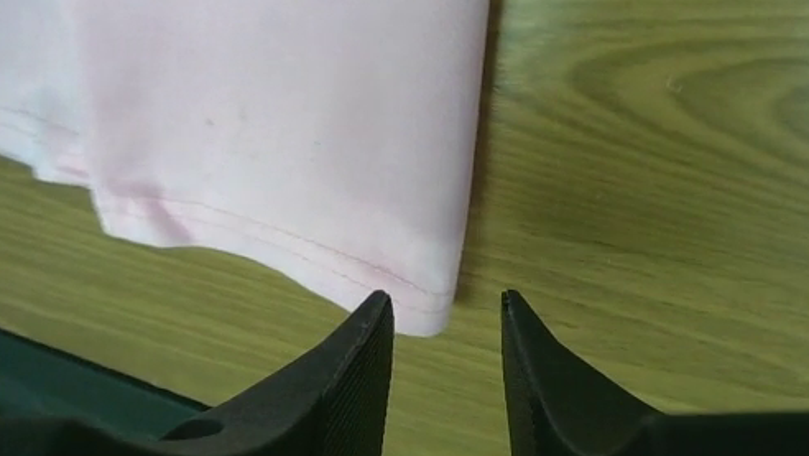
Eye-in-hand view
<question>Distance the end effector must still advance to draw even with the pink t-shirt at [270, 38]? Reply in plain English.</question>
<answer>Along the tool axis, the pink t-shirt at [270, 38] sits beyond the tool tip by 2.2 inches.</answer>
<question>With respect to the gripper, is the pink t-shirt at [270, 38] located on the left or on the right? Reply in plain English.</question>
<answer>Horizontally, the pink t-shirt at [270, 38] is offset from the gripper to the left.</answer>
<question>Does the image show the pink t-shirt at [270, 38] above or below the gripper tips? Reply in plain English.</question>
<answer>In the image, the pink t-shirt at [270, 38] is above the gripper tips.</answer>
